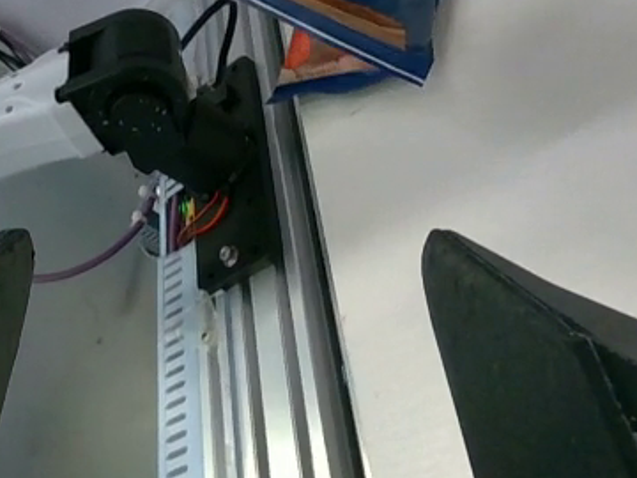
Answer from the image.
[request] Operator question: is the bag near (317, 68) on the right of the gripper? Reply YES or NO.
[reply] YES.
[request] Please estimate how far the bag near (317, 68) lies ahead of the gripper tips along its pointing axis.
[reply] Around 0.277 meters.
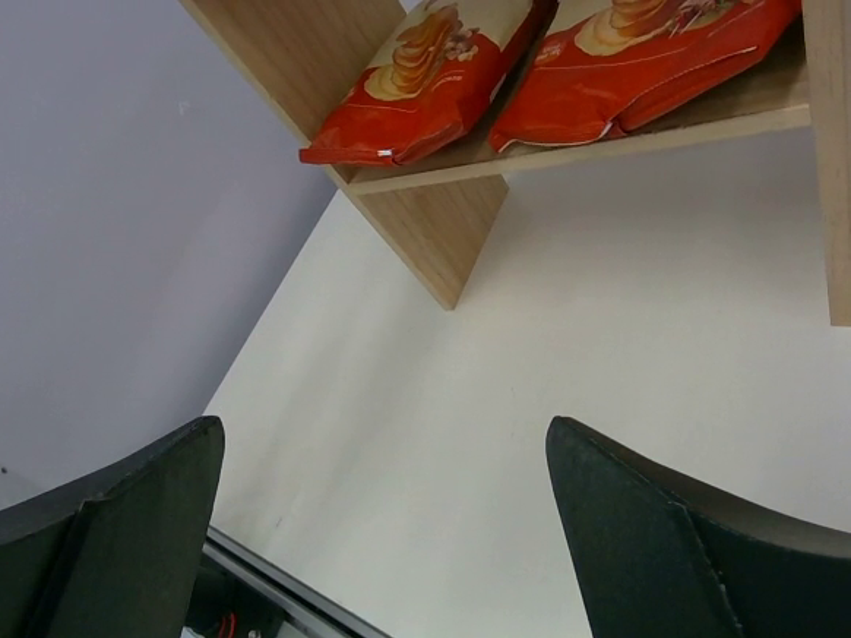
[request] Operator question: is the bag near (433, 79) on the right of the gripper? Reply YES or NO.
[reply] YES.
[request] Please estimate how far the bag near (433, 79) lies ahead of the gripper tips along its pointing axis.
[reply] Around 0.363 meters.
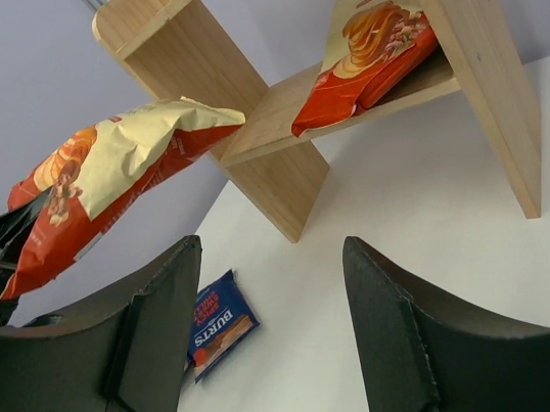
[request] Operator question: is the bag near (120, 156) on the right of the gripper? Reply YES or NO.
[reply] NO.
[request] Please estimate how far the bag near (120, 156) lies ahead of the gripper tips along its pointing axis.
[reply] Around 0.179 meters.
